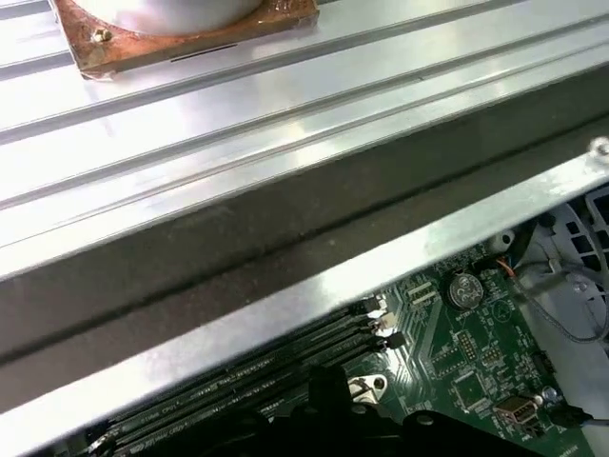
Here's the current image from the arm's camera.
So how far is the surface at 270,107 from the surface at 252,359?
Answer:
It's about 153 mm.
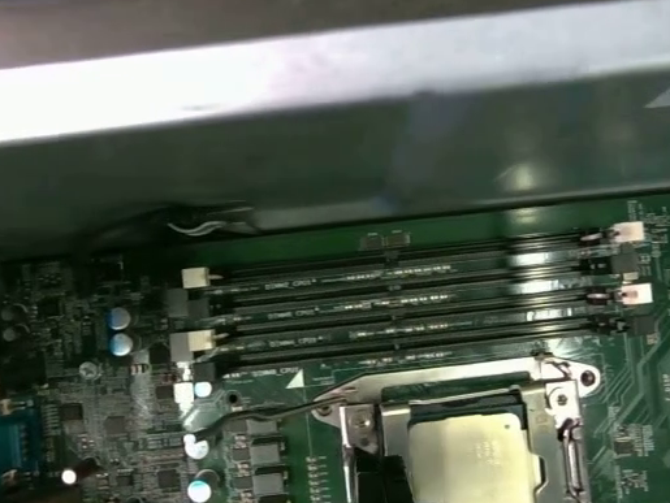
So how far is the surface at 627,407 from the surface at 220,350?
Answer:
It's about 146 mm.
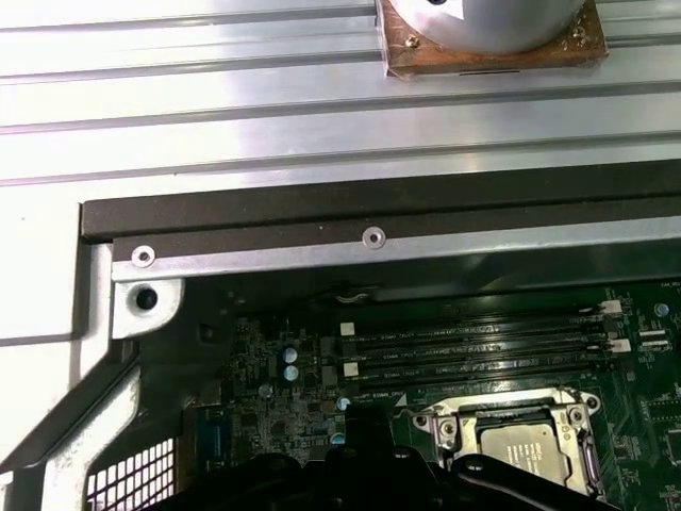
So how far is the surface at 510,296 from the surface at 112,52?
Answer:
It's about 314 mm.
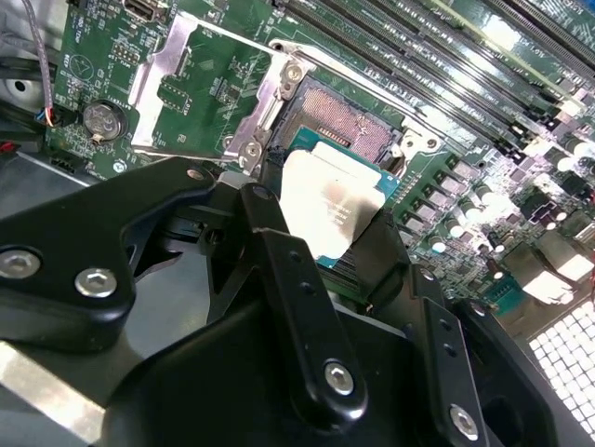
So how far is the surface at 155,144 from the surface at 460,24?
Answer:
It's about 166 mm.
